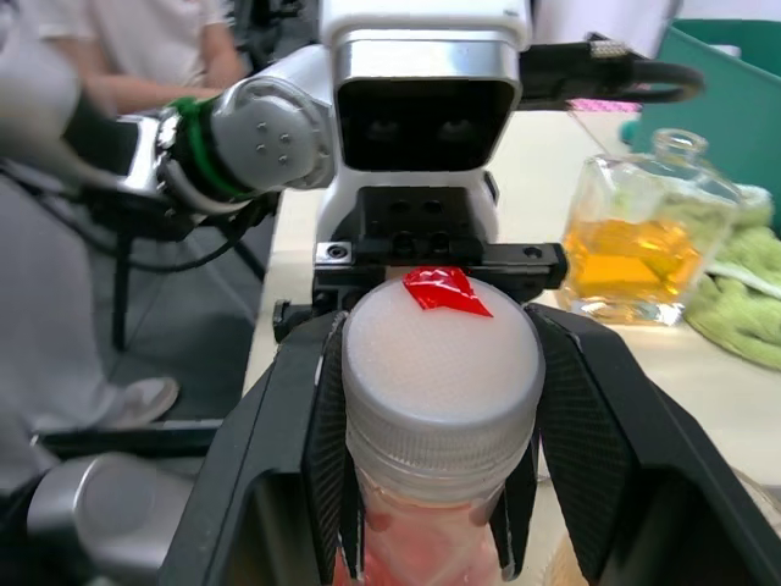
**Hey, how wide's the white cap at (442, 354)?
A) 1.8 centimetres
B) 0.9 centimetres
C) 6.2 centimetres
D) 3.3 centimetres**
D

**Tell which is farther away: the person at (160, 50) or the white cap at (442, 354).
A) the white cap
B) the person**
B

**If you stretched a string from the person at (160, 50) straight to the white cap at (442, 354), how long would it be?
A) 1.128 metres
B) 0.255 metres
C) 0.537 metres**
A

